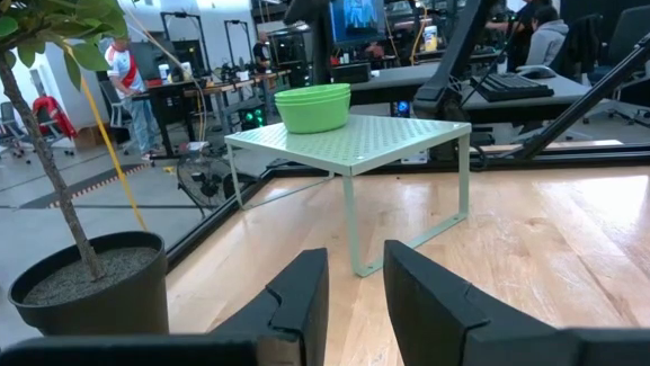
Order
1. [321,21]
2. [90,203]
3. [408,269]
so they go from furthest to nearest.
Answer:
[90,203]
[321,21]
[408,269]

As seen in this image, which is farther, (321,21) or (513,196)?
(321,21)

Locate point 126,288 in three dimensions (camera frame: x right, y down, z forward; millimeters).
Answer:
(-168, 90, 302)

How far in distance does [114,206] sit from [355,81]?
2747 millimetres

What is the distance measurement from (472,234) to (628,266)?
158mm

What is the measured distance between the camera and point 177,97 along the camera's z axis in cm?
372.4

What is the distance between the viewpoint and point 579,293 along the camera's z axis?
13.73 inches

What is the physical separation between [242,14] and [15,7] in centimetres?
469.0

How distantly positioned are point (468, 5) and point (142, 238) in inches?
26.75

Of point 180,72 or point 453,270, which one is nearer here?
point 453,270

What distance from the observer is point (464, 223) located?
0.507 meters

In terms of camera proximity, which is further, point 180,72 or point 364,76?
point 180,72

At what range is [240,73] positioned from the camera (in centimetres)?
413.3

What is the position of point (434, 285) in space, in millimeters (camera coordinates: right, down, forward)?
(22, 21, 75)

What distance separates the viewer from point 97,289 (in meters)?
0.287

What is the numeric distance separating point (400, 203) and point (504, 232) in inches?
6.75

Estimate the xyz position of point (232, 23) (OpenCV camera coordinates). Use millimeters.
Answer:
(-1120, -1936, 4406)

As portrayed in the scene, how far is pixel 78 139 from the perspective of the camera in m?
5.127

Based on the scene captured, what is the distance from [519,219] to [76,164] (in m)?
5.426

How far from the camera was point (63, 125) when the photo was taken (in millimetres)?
5031

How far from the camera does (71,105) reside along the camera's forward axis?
5.016 meters

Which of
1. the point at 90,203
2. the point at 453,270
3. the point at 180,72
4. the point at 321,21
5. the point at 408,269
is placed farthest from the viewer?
the point at 180,72

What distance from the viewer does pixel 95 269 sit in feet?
1.081
